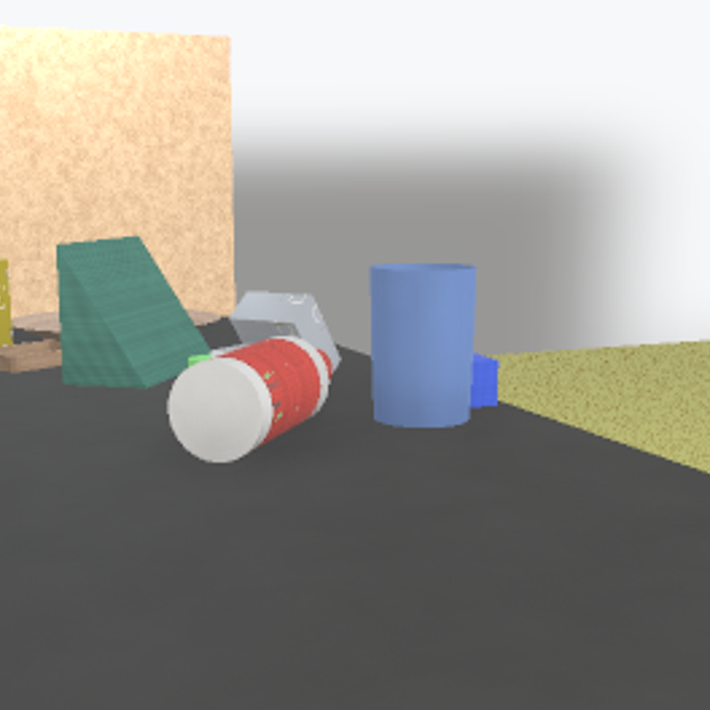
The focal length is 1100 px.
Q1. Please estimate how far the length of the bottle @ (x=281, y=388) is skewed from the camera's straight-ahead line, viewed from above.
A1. 18°

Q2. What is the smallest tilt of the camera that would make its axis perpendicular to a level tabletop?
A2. 81°

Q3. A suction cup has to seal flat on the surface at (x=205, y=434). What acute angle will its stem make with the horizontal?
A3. 0°

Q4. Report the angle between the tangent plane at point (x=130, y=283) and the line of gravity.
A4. 33°

